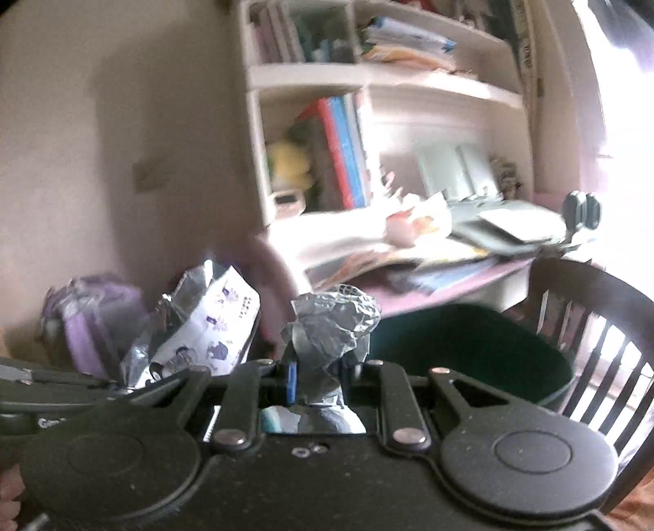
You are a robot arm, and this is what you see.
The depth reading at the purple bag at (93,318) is 0.576 metres.
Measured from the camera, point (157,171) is 0.731 metres away.
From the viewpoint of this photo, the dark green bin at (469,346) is 0.395 metres away.
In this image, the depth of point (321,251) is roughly 0.649 metres.
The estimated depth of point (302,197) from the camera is 0.715 metres.
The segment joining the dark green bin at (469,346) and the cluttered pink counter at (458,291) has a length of 0.093 metres.
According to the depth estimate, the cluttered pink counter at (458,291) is 0.445 metres from the camera.
